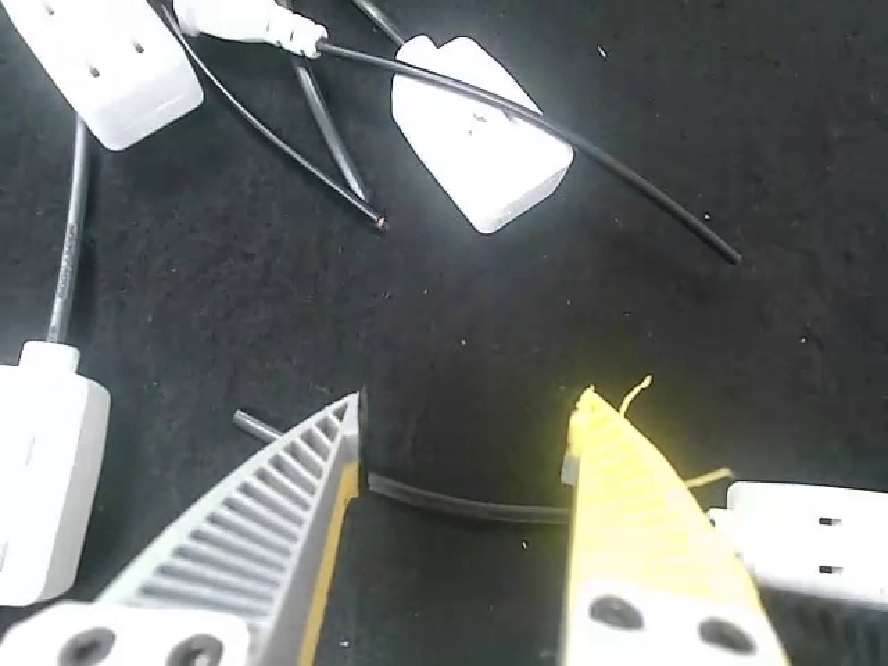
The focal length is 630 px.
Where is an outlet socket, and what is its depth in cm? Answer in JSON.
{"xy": [813, 533], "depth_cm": 15.9}
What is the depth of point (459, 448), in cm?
16.7
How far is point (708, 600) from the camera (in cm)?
7.5
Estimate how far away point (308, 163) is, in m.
0.17
